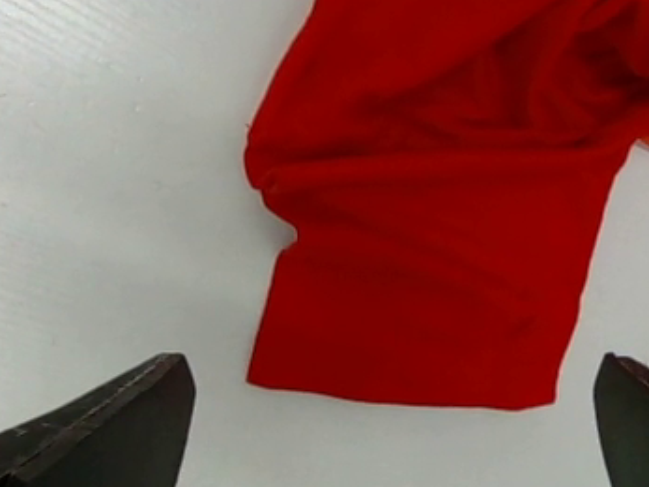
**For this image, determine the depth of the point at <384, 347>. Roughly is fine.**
34 centimetres.

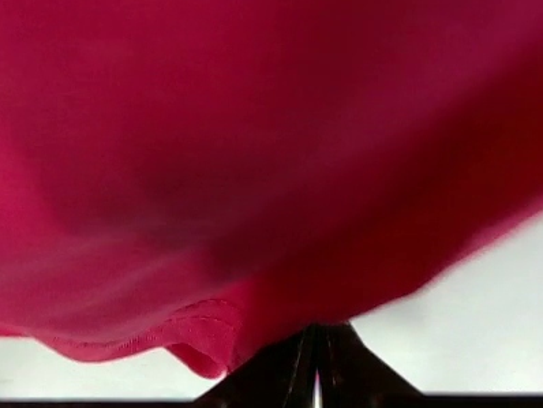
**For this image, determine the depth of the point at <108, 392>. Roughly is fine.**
20 centimetres.

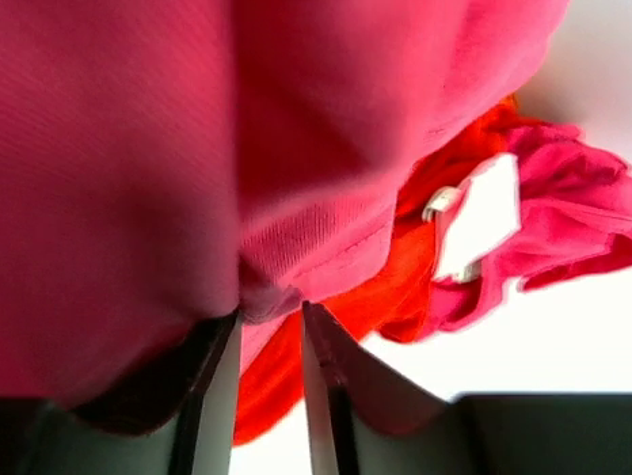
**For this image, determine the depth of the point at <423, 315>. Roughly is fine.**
38 centimetres.

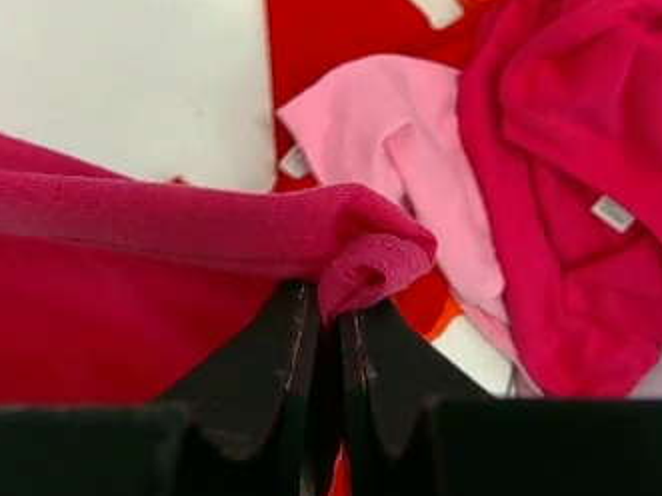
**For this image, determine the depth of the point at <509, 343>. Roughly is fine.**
55 centimetres.

